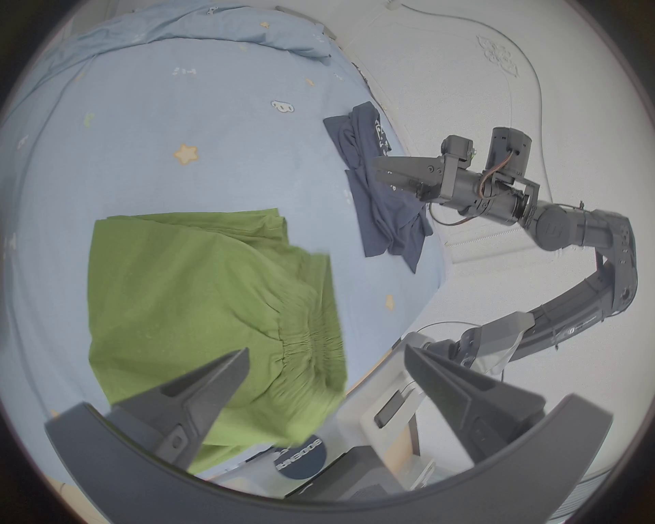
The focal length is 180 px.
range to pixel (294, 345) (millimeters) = 214
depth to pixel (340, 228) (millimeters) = 323
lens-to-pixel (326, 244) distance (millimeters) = 296
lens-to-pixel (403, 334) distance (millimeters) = 401
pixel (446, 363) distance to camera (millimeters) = 66
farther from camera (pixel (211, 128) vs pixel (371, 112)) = pixel (371, 112)
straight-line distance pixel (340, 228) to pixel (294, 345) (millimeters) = 213
